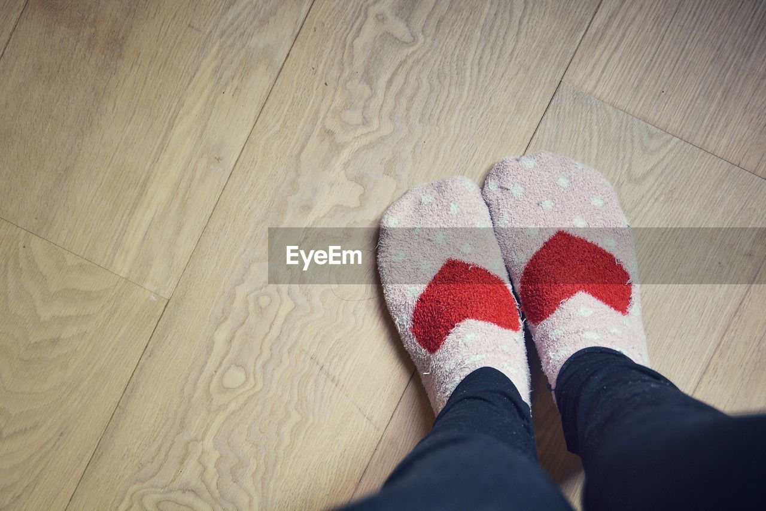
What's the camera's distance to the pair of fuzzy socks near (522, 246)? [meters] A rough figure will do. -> Approx. 0.53 m
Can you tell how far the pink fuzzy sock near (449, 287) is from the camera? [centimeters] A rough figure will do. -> Approx. 53 cm
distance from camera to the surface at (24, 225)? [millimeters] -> Approx. 510 mm
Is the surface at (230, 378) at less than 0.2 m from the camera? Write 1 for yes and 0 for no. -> 0
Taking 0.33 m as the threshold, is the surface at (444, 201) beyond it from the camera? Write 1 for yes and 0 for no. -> 1
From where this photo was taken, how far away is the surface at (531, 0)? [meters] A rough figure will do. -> Approx. 0.51 m
